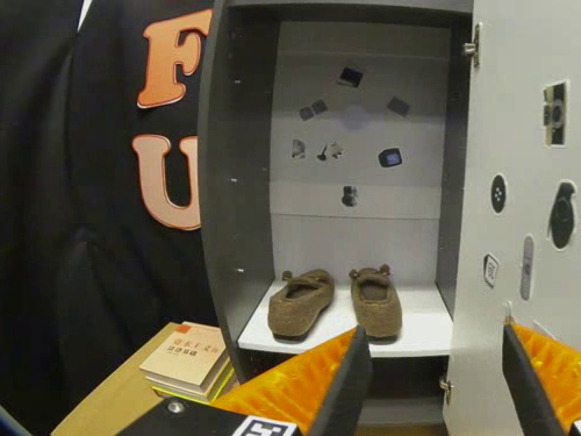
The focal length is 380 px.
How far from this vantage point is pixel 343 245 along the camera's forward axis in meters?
0.773

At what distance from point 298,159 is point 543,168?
57.3 cm

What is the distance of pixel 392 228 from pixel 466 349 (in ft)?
1.210

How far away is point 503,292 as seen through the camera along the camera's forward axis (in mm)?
289

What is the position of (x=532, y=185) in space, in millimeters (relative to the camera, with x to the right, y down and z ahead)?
(169, -24, 228)

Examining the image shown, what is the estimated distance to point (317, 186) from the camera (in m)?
0.754

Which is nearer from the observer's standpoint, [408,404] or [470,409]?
[470,409]

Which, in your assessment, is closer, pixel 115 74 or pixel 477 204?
pixel 477 204

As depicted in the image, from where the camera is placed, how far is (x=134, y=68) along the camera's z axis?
1042 mm

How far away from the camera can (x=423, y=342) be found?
536 mm

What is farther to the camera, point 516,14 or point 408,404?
point 408,404

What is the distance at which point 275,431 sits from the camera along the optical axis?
0.082 m

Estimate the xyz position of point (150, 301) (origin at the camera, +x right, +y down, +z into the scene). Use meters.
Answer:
(-0.511, 0.333, 1.249)

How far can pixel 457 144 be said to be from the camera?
1.874 ft

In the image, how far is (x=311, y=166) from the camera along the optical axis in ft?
2.464

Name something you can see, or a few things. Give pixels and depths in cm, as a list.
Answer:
- cabinet shelf (422, 333): 56.5 cm

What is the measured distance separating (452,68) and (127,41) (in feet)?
3.289

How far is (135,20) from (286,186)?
0.851m
